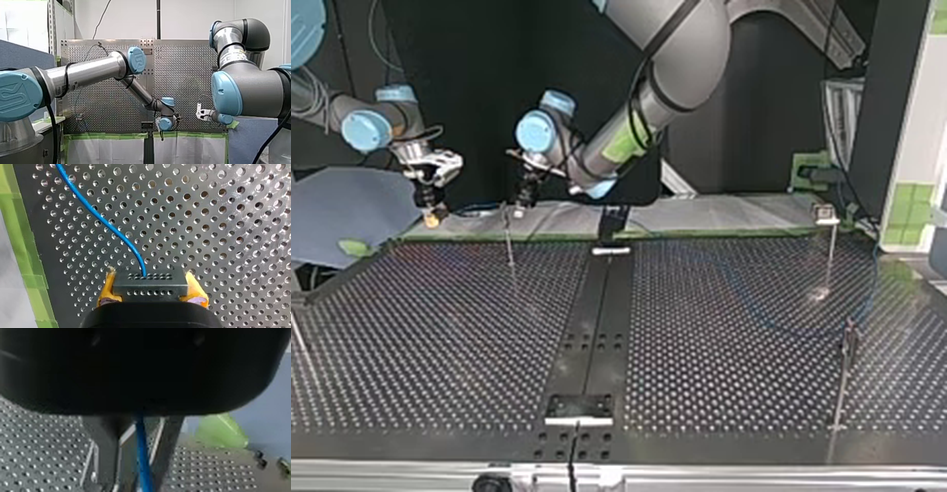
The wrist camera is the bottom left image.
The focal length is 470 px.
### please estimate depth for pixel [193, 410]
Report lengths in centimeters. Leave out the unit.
9.3

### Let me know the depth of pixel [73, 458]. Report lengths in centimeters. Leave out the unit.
47.0

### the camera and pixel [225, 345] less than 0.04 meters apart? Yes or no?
No.

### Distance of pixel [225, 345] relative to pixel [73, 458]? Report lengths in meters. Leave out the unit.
0.400

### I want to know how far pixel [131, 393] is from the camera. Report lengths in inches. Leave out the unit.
3.4

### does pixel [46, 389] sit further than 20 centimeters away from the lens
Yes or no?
No.

